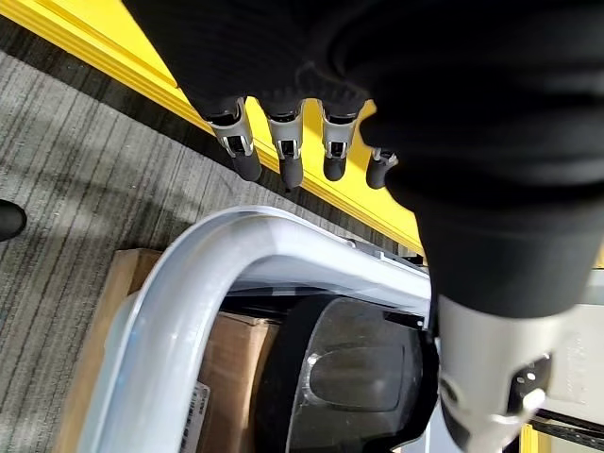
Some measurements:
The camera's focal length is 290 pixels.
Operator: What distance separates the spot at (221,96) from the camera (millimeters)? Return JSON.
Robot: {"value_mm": 85}
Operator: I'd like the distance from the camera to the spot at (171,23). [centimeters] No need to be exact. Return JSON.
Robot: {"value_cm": 6}
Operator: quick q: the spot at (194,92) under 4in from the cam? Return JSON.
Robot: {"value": true}
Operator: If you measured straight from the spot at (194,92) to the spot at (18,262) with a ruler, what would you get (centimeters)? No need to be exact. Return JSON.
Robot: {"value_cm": 49}
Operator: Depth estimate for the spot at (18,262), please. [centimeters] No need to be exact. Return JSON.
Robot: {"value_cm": 41}
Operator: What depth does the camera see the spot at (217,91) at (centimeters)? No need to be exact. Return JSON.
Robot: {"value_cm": 8}
